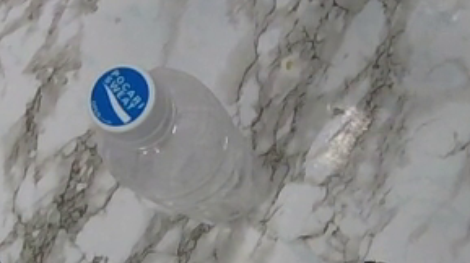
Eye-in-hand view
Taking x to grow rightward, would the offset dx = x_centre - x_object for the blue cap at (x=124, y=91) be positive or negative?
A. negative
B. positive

B.

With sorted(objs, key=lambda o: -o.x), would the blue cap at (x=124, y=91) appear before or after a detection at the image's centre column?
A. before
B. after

B.

